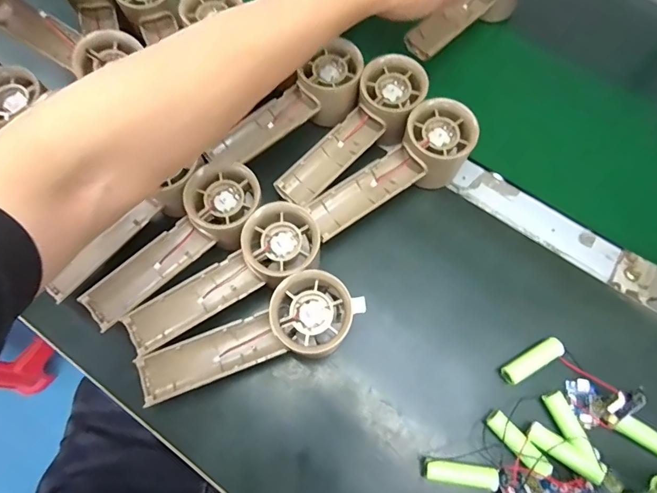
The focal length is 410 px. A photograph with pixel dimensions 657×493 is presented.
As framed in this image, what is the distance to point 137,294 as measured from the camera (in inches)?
12.74

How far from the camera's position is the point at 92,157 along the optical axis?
0.701 ft

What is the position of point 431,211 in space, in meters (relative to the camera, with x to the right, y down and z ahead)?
(0.093, -0.032, 0.372)

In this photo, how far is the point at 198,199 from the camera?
1.045 feet

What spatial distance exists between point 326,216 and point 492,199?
15.6cm

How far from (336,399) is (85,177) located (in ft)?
0.74

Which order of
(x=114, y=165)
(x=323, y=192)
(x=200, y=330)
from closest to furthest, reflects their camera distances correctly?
(x=114, y=165), (x=200, y=330), (x=323, y=192)

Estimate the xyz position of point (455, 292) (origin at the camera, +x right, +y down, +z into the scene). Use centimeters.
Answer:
(10.8, 3.9, 35.2)

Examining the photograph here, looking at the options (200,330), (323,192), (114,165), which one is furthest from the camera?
(323,192)

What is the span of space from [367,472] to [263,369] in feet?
0.35

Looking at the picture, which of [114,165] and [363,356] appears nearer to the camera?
[114,165]

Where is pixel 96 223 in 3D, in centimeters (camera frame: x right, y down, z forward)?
(-12.4, -1.3, 22.2)

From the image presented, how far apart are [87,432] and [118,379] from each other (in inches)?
8.64

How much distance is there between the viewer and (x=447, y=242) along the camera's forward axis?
36.5 cm

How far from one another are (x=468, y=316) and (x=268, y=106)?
25.2 cm

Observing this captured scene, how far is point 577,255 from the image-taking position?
0.36 m

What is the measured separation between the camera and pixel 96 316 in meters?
0.31

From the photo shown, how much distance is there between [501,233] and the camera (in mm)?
367

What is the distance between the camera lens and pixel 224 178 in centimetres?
32.8

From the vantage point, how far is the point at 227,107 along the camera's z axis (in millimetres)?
257

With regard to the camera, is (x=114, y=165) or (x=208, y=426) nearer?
(x=114, y=165)

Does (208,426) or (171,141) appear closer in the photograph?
(171,141)

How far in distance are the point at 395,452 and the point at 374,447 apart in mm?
15
